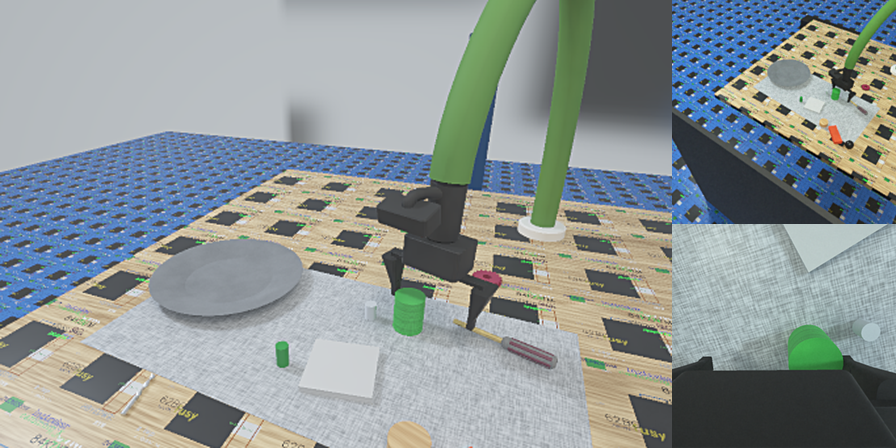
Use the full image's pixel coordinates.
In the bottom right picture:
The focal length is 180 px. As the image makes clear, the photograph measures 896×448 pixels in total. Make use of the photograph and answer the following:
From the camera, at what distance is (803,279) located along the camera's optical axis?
0.172 m

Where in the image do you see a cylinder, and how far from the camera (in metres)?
[812,350], 0.136 metres

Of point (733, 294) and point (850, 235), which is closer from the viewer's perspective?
point (850, 235)

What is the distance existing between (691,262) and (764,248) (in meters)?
0.069

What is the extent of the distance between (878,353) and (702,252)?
197 millimetres

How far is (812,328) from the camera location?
0.539 ft

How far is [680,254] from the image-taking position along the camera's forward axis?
0.168 meters

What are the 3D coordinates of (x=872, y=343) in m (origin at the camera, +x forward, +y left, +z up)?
(0.187, -0.090, -0.008)

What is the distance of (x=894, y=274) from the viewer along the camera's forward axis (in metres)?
0.170

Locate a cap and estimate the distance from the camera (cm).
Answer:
(866, 330), 16.0 cm

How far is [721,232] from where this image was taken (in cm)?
16.3

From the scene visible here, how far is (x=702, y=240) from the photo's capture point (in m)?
0.165

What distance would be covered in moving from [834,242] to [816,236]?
16 mm

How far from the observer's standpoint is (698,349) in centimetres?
19.1

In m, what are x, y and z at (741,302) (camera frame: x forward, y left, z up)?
(0.178, 0.041, 0.032)

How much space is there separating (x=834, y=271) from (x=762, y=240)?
0.232 feet

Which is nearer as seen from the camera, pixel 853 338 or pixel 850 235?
pixel 850 235

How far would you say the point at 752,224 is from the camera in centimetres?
16.1
